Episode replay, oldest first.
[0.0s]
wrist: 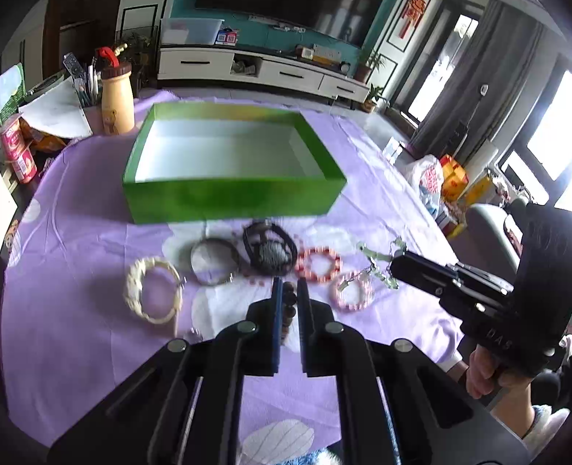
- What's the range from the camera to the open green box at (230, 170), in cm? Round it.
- 34cm
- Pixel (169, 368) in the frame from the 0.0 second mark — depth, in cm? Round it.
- 5cm
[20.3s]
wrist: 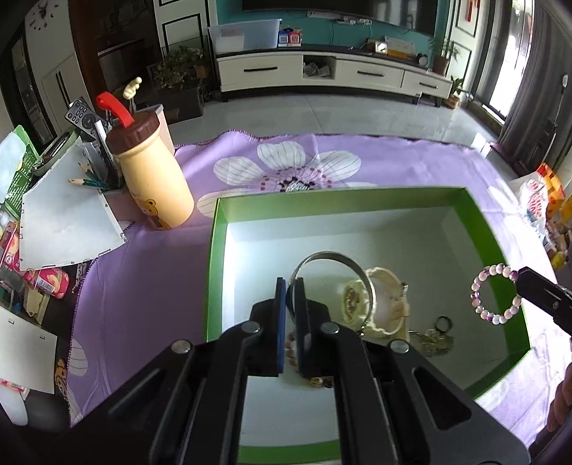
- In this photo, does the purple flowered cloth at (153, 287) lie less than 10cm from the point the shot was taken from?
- no
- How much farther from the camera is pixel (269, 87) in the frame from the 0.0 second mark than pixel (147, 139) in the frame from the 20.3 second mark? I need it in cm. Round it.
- 152cm
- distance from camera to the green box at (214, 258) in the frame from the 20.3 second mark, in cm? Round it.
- 16cm
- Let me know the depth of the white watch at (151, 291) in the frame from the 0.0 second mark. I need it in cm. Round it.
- 20cm
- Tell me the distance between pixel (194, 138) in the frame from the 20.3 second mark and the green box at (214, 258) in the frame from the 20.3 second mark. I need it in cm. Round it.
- 130cm
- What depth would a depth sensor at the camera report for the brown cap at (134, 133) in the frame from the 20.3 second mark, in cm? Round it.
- 16cm
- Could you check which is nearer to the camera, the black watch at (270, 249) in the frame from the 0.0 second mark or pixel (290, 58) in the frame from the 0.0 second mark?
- the black watch at (270, 249) in the frame from the 0.0 second mark
